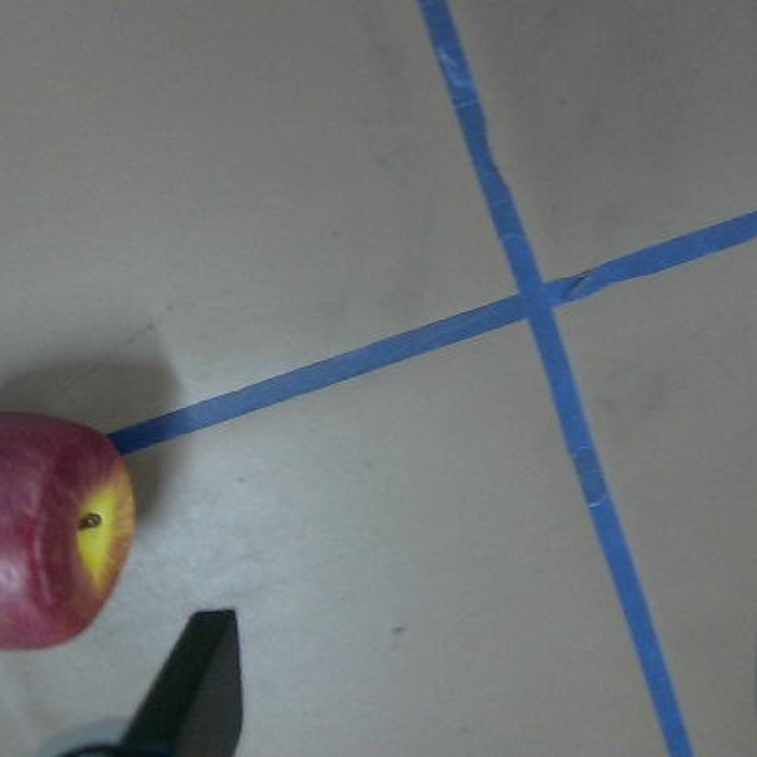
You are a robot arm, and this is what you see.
How far should I advance the hand so its fingertips are level with the apple near <4, 517>? Answer in metres. Digits only.
=> 0.099
In which lateral direction, left or right, does the apple near <4, 517> sit relative to the gripper?
=> left
